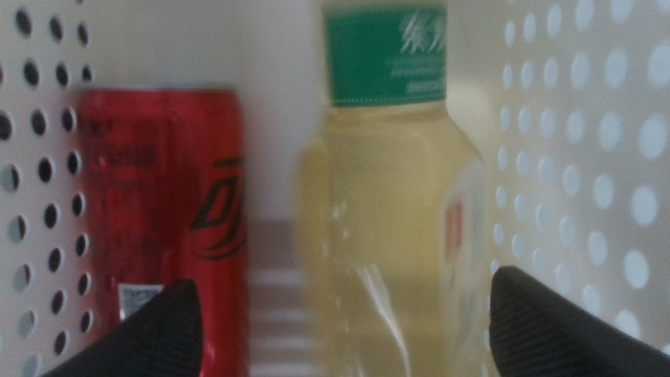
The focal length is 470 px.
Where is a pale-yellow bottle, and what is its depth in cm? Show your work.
Location: (393, 219)
Opposite edges: (298, 190), (484, 190)
Span in the image = 484 - 298 = 186 px
Actual span: about 8.2 cm
Depth = focal length * actual span / span in the image = 470 * 8.2 / 186 = 20.7 cm
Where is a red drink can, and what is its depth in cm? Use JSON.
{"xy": [168, 199], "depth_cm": 18.3}
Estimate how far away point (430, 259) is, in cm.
20.6
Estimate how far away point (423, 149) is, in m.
0.201
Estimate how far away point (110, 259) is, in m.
0.188
